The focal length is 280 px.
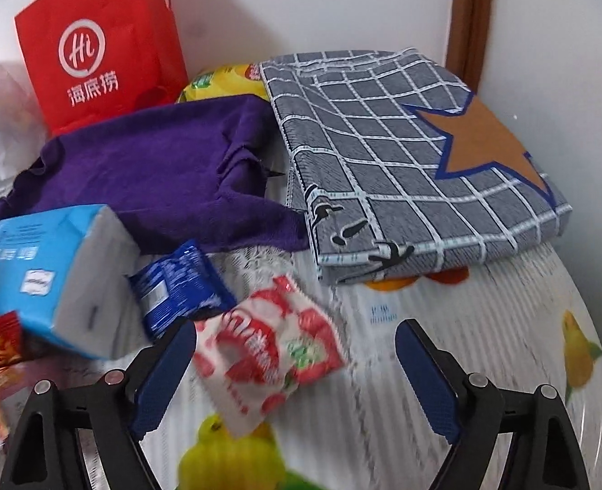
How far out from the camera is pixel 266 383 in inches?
4.50

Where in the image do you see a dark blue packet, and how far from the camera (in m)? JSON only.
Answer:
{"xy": [176, 285], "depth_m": 0.144}

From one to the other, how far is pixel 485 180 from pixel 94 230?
0.293 meters

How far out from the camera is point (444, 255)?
153 mm

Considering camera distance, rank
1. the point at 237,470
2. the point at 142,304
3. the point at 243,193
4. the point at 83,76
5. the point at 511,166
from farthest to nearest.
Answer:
1. the point at 83,76
2. the point at 511,166
3. the point at 243,193
4. the point at 142,304
5. the point at 237,470

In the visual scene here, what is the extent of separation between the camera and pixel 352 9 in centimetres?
32.2

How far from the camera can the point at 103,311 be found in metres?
0.130

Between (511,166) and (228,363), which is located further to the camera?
(511,166)

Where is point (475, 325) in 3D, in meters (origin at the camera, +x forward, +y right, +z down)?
(0.145, 0.109, 0.050)

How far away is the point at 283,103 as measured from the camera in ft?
0.714

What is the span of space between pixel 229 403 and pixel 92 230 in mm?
119

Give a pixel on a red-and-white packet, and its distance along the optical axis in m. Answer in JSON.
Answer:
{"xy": [271, 354], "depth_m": 0.123}

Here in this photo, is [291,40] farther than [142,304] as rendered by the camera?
Yes

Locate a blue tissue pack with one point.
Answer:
(49, 272)

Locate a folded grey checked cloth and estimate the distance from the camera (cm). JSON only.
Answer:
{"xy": [416, 155], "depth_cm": 22.6}

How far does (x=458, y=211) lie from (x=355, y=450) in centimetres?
16.9

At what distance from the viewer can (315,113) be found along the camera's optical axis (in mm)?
225

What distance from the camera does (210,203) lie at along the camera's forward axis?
164 mm

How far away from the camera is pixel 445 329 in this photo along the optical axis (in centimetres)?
14.5

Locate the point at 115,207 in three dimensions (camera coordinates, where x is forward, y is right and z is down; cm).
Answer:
(21.4, -17.0, -3.4)

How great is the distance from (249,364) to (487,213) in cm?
19.9
